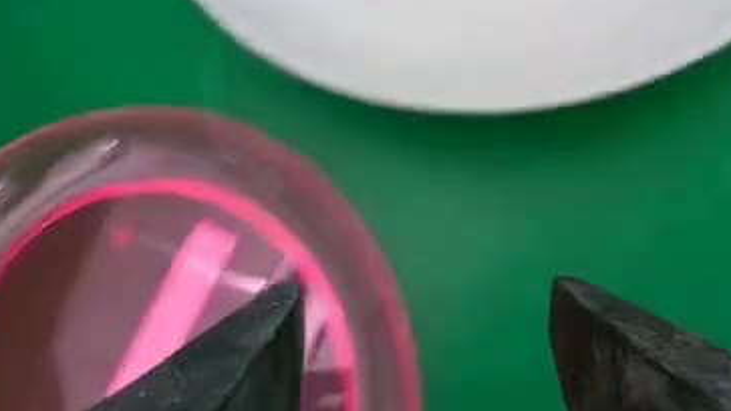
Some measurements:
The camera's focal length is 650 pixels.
Give me the depth of the point at (x=407, y=192). Tell me briefly.
=> Measured from the camera, the point at (x=407, y=192) is 0.179 meters away.
Has the translucent magenta plate near (x=133, y=317) got more than 0.3 meters of space between it and the camera? Yes or no?
=> No.
Can you tell how far the point at (x=643, y=295) is from the camera? Tell me briefly.
=> Along the camera's viewing axis, the point at (x=643, y=295) is 0.163 meters out.
Has the point at (x=667, y=170) got more than 0.34 meters of space between it and the camera? Yes or no?
=> No.
